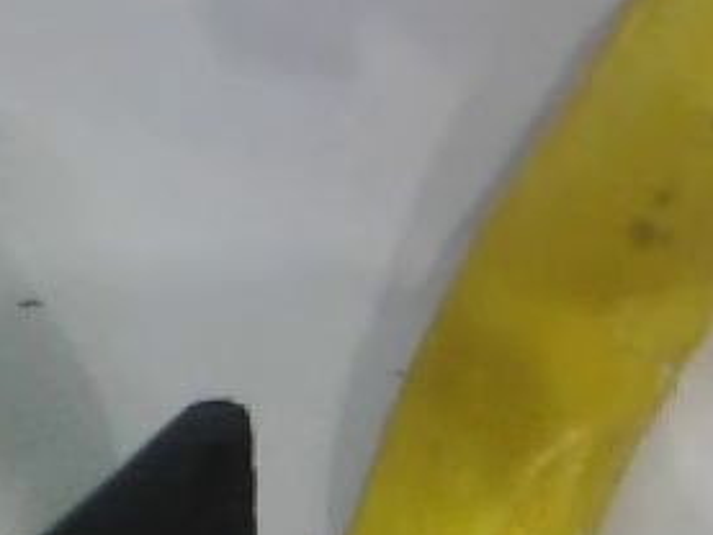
> Quick sanity check: the banana @ (613, 327) more than 15 inches out from the camera? (yes/no)
No
> Quick sanity check: the spot at pixel (37, 446) more than 6 inches out from the camera? (yes/no)
Yes
> Quick sanity check: the spot at pixel (428, 147) more than 20 inches out from the camera? (yes/no)
No
> Quick sanity check: the spot at pixel (287, 34) more than 20 inches out from the camera? (yes/no)
No
> Quick sanity check: the spot at pixel (662, 114) more than 9 inches out from the camera? (yes/no)
No
> Quick sanity check: the spot at pixel (160, 479) more than 2.3 inches out from the camera? (yes/no)
Yes
> Depth check: is the spot at pixel (562, 86) in front of the spot at pixel (709, 63) from the camera's point of view? (yes/no)
No
